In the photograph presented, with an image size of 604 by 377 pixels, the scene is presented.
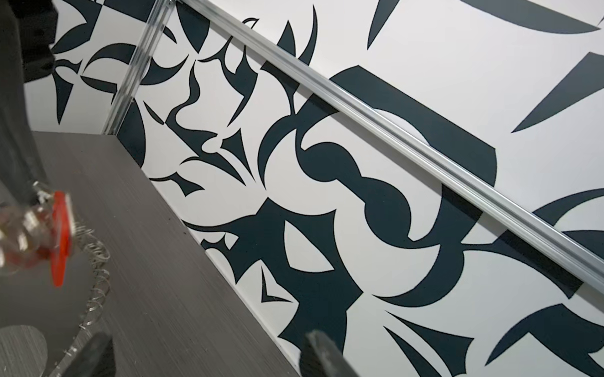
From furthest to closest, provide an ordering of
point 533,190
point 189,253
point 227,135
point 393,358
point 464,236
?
point 227,135 → point 189,253 → point 393,358 → point 464,236 → point 533,190

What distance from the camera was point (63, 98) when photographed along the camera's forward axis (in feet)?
2.28

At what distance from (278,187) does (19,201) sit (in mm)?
568

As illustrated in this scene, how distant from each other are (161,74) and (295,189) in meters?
0.45

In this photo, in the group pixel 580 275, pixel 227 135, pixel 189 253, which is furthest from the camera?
pixel 227 135

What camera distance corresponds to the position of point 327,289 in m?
0.66

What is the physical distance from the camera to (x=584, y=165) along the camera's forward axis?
0.52 m

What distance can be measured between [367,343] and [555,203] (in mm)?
328

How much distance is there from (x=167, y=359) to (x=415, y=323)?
1.273 feet

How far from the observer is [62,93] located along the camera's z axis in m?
0.68

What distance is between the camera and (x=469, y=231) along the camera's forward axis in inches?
22.74

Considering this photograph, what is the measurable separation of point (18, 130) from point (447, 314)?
0.61 m

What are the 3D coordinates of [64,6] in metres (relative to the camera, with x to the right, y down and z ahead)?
(-0.490, -0.358, 0.574)

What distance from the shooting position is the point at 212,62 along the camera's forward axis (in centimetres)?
72.7

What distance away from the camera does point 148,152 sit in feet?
2.67

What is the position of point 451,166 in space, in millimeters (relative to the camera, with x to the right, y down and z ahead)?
(198, -33, 545)

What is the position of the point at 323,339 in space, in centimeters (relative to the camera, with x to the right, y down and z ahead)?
(0.4, 3.7, 9.6)

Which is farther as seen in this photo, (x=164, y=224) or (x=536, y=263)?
(x=164, y=224)

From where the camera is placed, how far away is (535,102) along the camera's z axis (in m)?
0.53

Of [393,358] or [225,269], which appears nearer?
[393,358]

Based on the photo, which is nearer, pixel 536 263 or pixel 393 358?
pixel 536 263

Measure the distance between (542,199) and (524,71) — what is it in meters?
0.16

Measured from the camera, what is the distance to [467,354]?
0.59m
